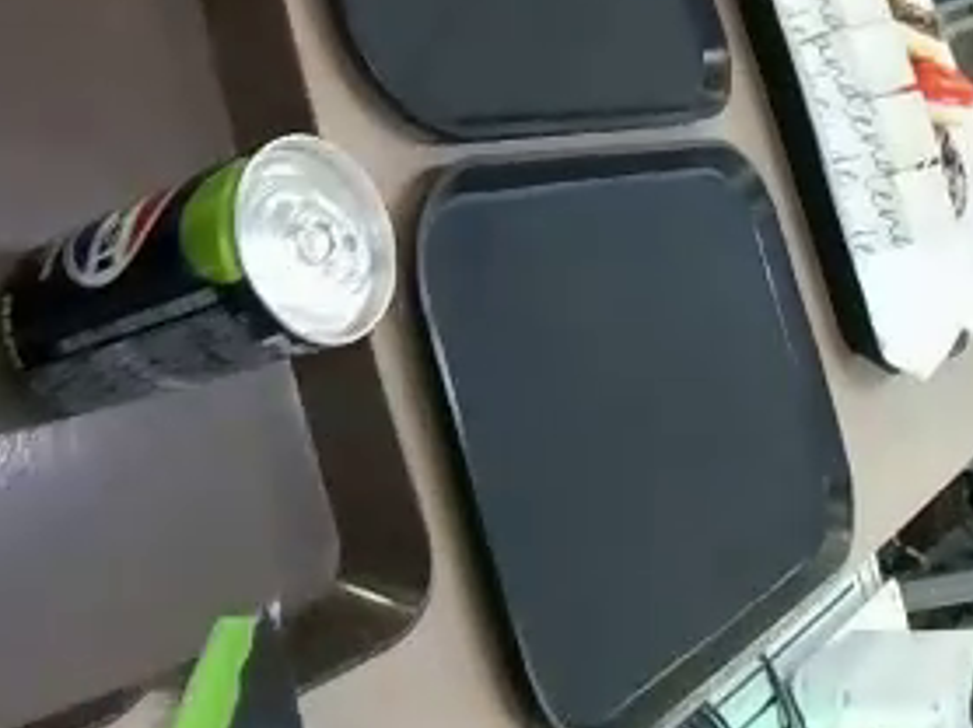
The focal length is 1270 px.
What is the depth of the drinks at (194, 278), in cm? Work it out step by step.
Real span ≈ 4.7 cm
Endpoints: (158, 197), (236, 373)
Span in the image = √((236 − 158)² + (373 − 197)²) = 193 px
Distance from the camera = focal length × real span / span in the image = 1270 × 4.7 / 193 = 30.9 cm
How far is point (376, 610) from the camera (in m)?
0.419
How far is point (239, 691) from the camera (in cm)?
12.5
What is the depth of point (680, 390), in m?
0.636
